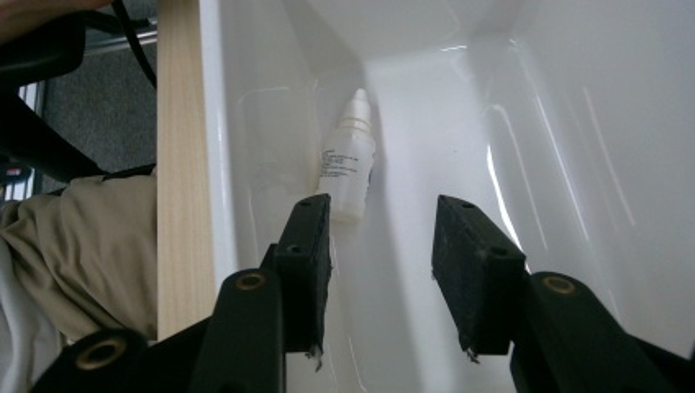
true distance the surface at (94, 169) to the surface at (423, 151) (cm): 50
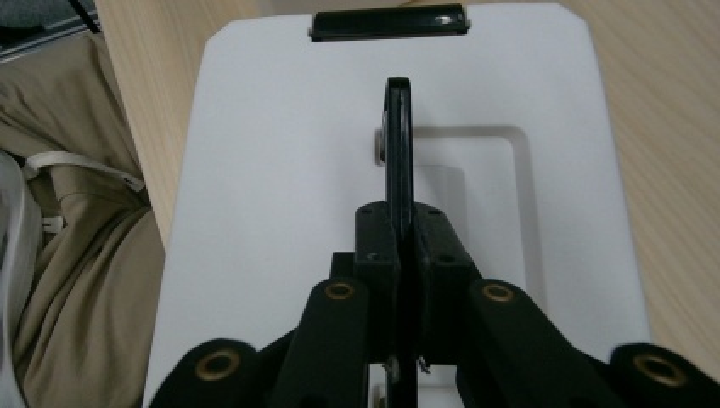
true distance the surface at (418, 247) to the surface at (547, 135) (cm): 8
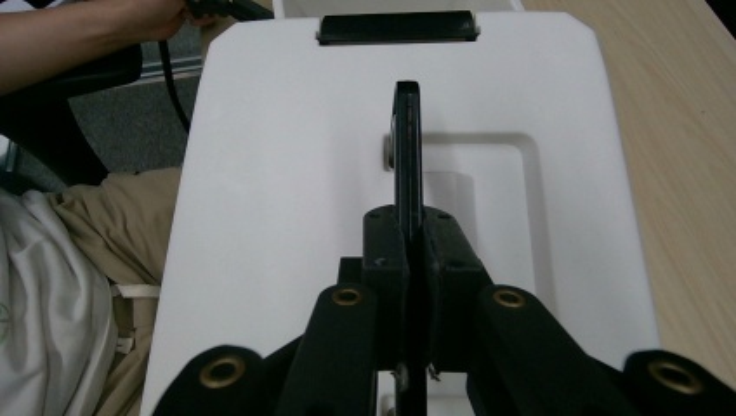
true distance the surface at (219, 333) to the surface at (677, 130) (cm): 47
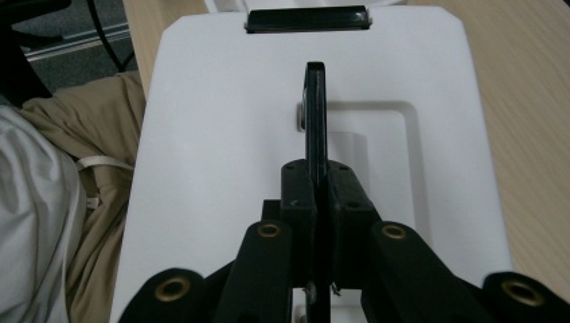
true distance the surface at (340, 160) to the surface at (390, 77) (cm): 5
